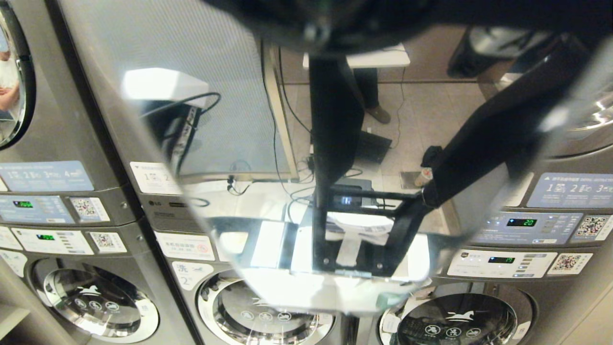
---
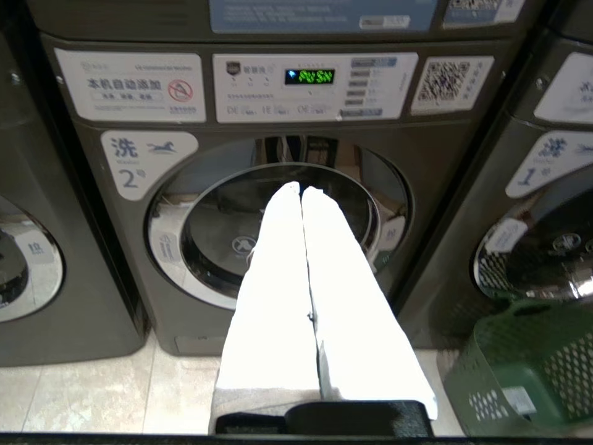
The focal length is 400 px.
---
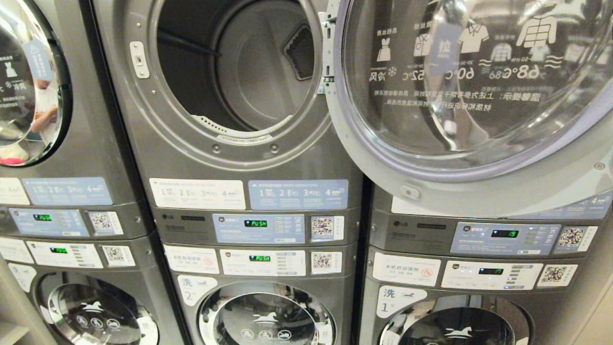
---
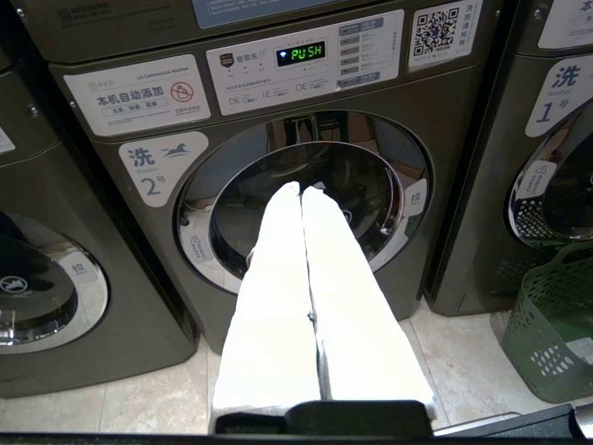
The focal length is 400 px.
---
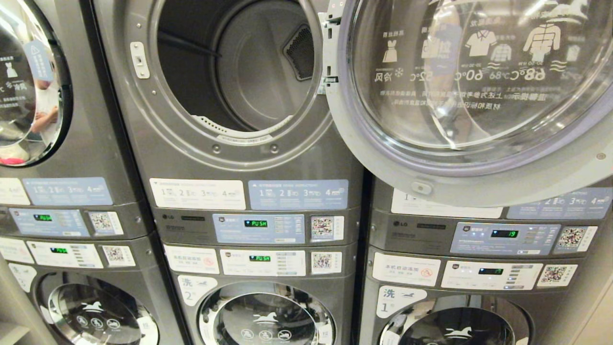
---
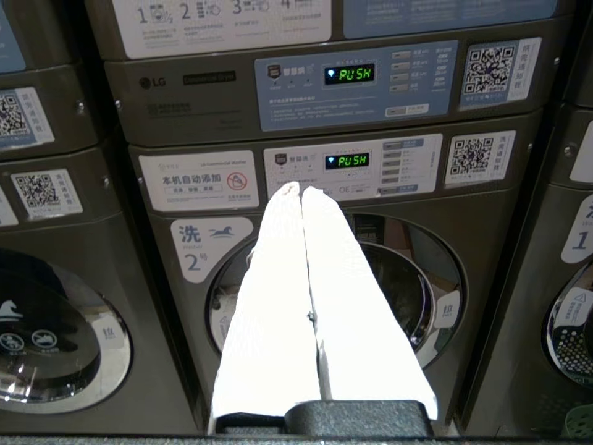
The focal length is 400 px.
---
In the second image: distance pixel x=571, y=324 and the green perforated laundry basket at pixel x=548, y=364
190 millimetres

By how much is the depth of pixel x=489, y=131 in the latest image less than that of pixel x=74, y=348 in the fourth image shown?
383 millimetres

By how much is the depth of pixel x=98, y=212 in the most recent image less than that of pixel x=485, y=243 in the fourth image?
323 millimetres

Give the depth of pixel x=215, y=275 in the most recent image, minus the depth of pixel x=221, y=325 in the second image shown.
-283 millimetres

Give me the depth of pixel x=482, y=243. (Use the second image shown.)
911 millimetres

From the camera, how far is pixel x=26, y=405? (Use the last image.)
955 millimetres

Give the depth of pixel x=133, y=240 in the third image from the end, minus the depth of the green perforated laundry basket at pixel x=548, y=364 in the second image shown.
-396 millimetres

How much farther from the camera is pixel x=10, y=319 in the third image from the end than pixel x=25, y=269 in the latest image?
163 millimetres

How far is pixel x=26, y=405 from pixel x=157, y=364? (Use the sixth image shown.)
363 millimetres

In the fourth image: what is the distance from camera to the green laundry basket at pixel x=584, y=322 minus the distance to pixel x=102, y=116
680 millimetres

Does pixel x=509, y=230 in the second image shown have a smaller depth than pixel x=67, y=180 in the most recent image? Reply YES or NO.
NO

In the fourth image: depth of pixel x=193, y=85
581 millimetres

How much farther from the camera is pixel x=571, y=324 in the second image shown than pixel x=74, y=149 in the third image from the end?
499 millimetres

